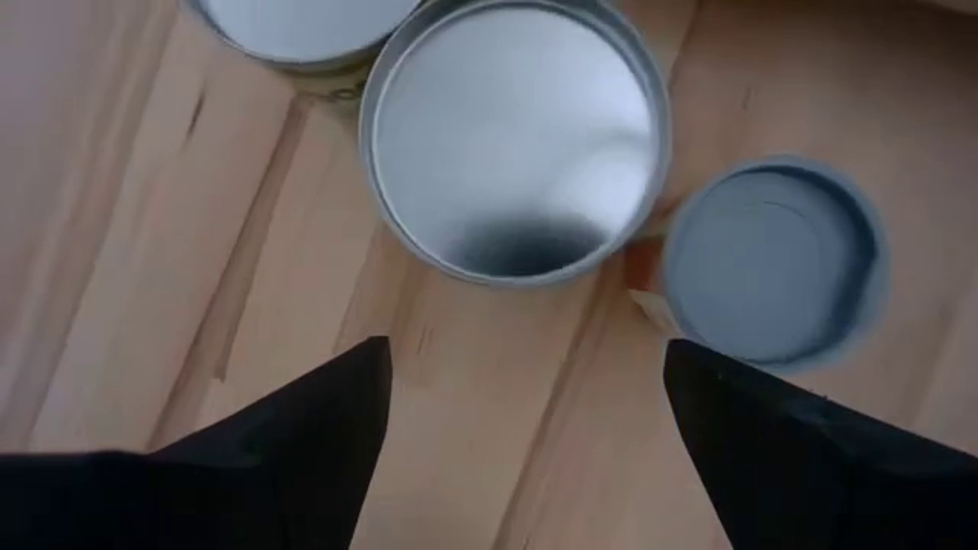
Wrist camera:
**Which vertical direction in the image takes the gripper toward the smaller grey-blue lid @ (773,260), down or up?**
up

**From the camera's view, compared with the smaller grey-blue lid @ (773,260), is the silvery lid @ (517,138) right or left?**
left

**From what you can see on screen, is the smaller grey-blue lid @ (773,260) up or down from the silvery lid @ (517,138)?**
down

